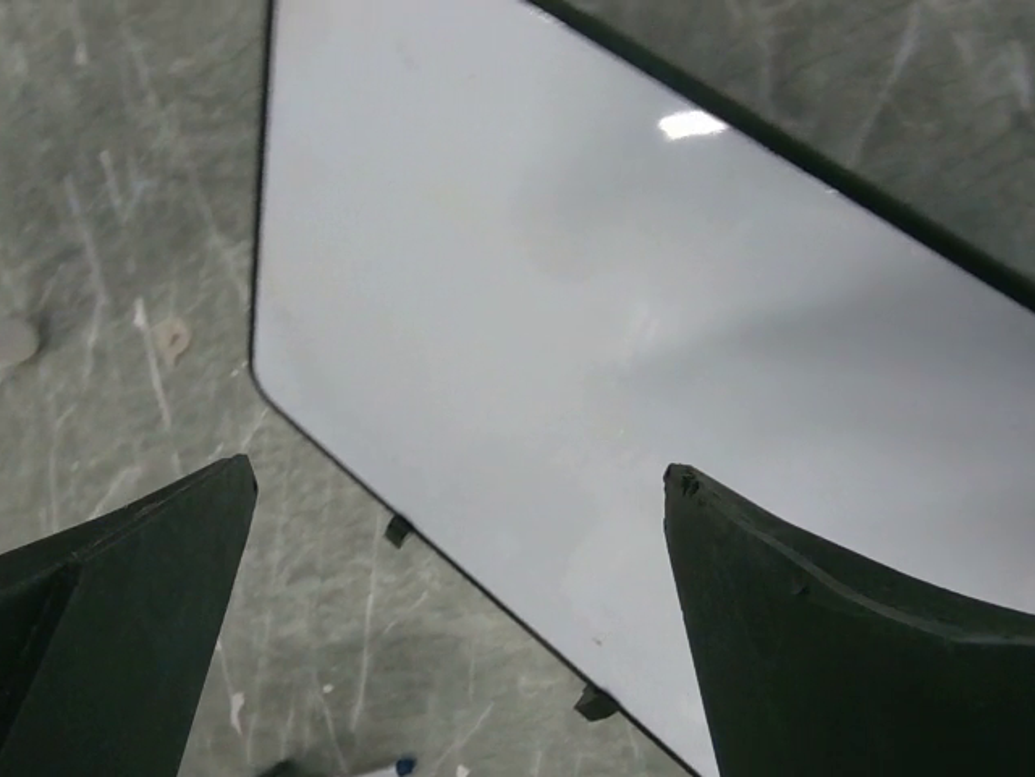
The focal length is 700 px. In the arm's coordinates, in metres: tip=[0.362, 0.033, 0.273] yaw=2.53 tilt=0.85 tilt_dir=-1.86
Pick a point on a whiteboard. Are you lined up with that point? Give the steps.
Whiteboard: at (579, 300)
Where the gripper would land if it went straight down: (592, 405)
Gap right in the picture ≈ -0.001 m
Gap up in the picture ≈ 0.041 m
Picture right, in the arm's axes = (cos(yaw), sin(yaw)) = (cos(2.53), sin(2.53)) = (-0.819, 0.574)
Picture up, in the arm's axes = (-sin(yaw), cos(yaw)) = (-0.574, -0.819)
Move = gap right × picture right + gap up × picture up = -0.001 × (-0.819, 0.574) + 0.041 × (-0.574, -0.819) = (-0.023, -0.034) m
Target = tip + move = (0.362, 0.033) + (-0.023, -0.034) = (0.339, -0.001) m
Length of the move = √((-0.023)² + (-0.034)²) = 0.041 m
Lined up (within 0.02 m)? 0.041 ≥ 0.02, so no
